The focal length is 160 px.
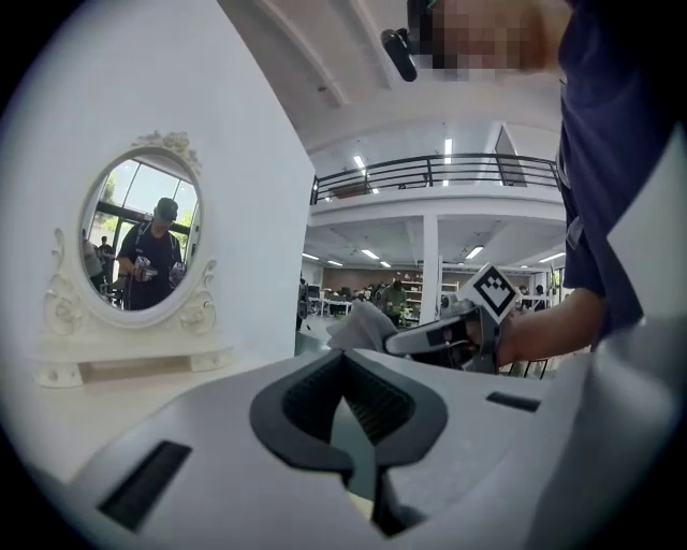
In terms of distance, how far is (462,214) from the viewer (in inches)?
82.63

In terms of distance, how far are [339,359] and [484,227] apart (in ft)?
12.83

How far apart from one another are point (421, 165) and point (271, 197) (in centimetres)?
328.2

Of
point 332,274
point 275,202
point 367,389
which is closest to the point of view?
point 367,389

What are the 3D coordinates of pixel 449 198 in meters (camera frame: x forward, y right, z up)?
(2.178, 1.663, 1.165)

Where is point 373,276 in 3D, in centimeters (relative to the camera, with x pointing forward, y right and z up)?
(561.1, 100.1, -18.3)

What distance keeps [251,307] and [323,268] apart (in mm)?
5058

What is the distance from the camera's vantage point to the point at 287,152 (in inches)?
38.27

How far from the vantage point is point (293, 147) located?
3.377ft

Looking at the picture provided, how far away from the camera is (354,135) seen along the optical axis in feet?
9.76

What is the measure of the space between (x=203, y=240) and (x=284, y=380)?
0.77m

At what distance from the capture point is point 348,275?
581.6 cm

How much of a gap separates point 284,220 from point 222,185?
452 mm

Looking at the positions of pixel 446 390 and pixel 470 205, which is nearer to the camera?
pixel 446 390

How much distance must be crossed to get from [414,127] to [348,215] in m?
2.34

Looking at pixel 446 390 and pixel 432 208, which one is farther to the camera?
pixel 432 208

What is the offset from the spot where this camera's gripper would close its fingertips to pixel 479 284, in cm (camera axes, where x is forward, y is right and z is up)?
(7.0, 17.3, 3.6)

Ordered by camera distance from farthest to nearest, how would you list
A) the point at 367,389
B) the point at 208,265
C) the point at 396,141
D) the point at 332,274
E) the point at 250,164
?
1. the point at 332,274
2. the point at 396,141
3. the point at 250,164
4. the point at 208,265
5. the point at 367,389

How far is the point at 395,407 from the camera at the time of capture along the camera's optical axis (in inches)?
2.41

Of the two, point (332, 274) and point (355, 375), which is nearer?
point (355, 375)

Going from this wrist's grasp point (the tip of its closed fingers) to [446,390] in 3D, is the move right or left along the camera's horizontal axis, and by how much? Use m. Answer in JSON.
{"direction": "right", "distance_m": 0.037}

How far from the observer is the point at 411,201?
2475mm

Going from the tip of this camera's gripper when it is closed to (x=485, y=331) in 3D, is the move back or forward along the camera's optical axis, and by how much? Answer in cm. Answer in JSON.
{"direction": "forward", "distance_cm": 5.1}

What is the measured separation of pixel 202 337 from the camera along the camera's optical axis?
0.53 metres

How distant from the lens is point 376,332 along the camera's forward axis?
217mm

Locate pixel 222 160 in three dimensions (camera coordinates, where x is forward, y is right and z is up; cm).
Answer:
(57.5, -58.4, 53.3)

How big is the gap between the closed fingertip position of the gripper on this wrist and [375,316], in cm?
11.6
